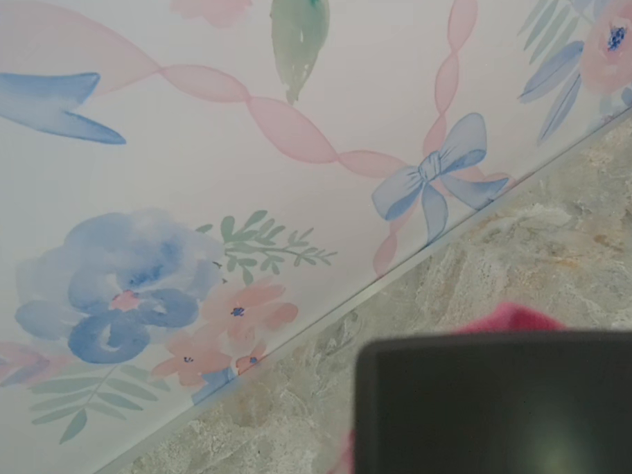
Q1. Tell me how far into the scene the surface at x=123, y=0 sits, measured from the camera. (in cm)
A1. I'd say 32 cm.

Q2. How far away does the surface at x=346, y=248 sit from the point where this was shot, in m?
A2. 0.50 m or so.

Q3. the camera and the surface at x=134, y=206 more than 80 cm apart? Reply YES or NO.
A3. NO

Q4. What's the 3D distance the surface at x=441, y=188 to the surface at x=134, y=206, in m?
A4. ~0.29 m

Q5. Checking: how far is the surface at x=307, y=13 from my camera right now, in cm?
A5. Somewhere near 36 cm.

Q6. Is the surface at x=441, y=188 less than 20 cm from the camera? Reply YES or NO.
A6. NO

